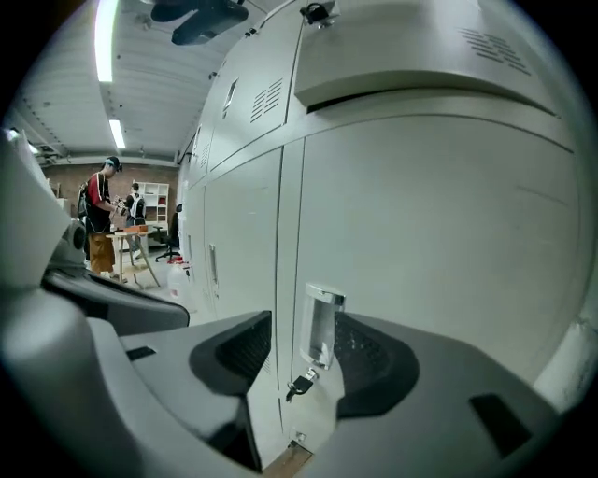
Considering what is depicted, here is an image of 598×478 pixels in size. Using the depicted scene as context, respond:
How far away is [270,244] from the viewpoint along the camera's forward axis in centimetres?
16.6

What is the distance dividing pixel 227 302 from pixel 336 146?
0.34m

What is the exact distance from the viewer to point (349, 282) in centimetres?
10.8

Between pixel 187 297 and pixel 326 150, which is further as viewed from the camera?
pixel 187 297

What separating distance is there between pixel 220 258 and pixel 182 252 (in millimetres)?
1792

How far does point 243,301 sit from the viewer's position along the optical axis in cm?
22.5

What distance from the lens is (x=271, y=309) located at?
0.18m

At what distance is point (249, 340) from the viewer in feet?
0.21

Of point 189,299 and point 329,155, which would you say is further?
point 189,299

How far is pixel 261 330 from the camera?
7.9 centimetres

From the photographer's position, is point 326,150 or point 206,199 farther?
point 206,199

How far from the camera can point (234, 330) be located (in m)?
0.06

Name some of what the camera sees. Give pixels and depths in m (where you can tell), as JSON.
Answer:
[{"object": "key", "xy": [302, 383]}, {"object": "handle", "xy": [320, 321], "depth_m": 0.129}, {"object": "table", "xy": [121, 234]}]

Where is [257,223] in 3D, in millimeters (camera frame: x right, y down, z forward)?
(-57, -21, 179)

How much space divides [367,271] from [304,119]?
0.16m

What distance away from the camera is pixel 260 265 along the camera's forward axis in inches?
7.18

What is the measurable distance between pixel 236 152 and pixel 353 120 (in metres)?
0.20

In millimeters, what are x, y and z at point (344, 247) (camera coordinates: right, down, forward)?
(35, 6, 110)
